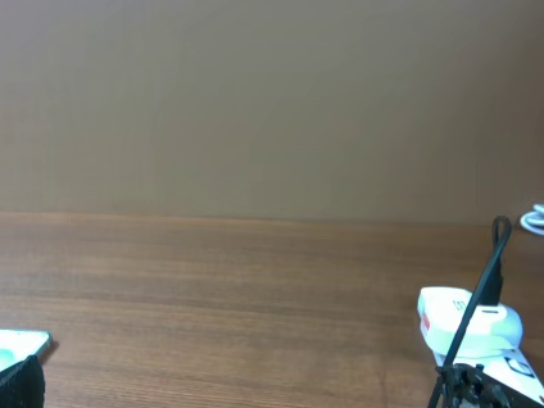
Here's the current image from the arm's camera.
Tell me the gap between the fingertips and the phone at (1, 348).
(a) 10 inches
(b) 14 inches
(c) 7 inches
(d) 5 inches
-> b
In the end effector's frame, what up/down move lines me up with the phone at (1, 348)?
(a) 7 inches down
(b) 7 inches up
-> a
